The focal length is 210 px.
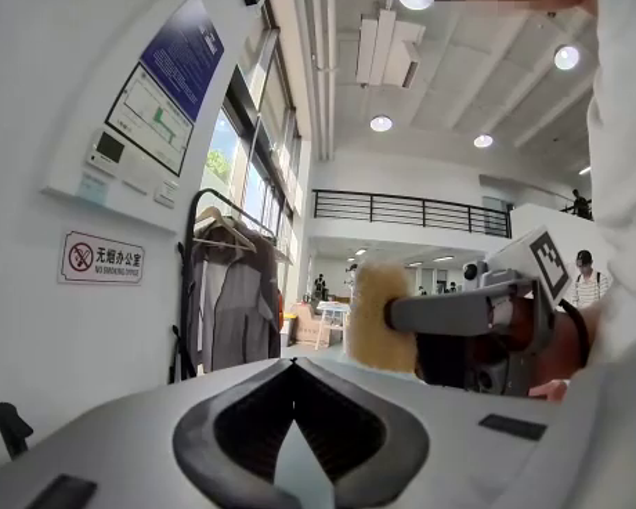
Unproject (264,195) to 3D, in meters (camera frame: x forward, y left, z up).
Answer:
(2.531, 0.667, 0.753)

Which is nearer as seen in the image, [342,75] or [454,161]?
[342,75]

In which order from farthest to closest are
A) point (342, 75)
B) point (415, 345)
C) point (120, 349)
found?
point (342, 75), point (120, 349), point (415, 345)

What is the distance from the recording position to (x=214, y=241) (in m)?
0.845

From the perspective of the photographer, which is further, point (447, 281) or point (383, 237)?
point (447, 281)

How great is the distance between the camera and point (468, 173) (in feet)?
17.049

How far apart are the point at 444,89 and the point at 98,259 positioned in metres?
6.183

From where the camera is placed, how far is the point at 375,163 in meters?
5.239

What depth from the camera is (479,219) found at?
16.596 feet

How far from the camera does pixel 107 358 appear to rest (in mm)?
349

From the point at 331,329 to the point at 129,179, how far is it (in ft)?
11.081

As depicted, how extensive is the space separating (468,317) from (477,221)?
657.0 centimetres

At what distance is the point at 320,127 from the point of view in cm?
440.4

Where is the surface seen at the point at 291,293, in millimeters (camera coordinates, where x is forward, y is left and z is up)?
(4074, 528, -789)

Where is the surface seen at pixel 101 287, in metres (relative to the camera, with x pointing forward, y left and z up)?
(0.355, 0.533, -0.083)

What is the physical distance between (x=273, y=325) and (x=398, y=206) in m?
5.035

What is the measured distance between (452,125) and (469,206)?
2256mm

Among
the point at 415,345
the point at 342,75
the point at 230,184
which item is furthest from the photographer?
the point at 342,75

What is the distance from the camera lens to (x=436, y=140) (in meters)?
5.284

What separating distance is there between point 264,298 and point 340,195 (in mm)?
4692

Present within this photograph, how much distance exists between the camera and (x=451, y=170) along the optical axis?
5.203 metres

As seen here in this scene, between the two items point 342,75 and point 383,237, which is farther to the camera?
point 383,237

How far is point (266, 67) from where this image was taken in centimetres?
189.1
